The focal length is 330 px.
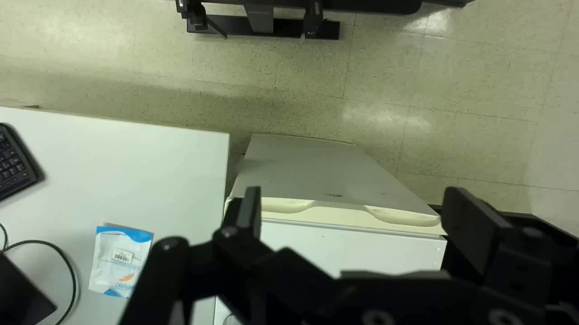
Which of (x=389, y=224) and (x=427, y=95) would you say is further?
(x=427, y=95)

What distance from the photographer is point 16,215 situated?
0.841 meters

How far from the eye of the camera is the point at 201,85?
5.316 feet

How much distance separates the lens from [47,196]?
2.727 ft

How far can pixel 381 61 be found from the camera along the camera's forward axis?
1.602 meters

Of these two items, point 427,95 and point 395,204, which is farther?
point 427,95

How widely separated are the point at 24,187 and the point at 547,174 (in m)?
2.222

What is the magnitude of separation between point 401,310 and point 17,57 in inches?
82.33

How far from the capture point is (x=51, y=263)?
0.873m

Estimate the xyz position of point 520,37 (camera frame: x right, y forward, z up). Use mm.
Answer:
(1109, 1600, 609)

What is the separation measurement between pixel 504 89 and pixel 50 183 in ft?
6.228

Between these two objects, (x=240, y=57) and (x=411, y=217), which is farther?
(x=240, y=57)

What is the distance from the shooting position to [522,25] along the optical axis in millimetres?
1589

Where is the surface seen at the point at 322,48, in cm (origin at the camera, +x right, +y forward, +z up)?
(15.4, 158.4, 55.2)

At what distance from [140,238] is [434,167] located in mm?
1438

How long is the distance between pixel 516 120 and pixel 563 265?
6.281 feet

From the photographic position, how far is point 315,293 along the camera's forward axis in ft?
0.271

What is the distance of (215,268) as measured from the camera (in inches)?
4.41

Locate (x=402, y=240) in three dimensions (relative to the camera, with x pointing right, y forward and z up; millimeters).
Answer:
(262, 779, -180)

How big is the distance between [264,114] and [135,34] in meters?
0.715

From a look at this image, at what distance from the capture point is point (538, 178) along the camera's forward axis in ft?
5.778
